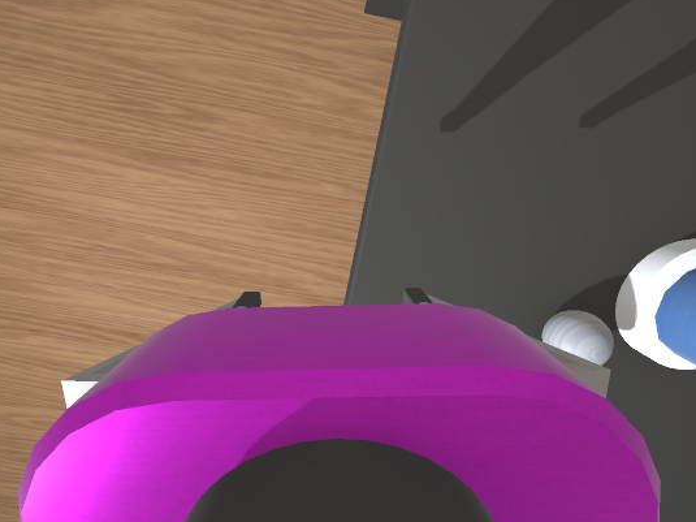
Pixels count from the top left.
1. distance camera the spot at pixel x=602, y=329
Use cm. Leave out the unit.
23.7
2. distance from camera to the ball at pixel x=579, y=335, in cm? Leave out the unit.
23.6
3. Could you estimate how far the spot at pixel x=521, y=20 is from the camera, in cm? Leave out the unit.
22.1
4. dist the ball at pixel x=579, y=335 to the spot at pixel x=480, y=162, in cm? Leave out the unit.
12.6
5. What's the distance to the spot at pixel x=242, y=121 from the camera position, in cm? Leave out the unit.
105.7
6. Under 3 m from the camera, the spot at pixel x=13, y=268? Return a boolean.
true
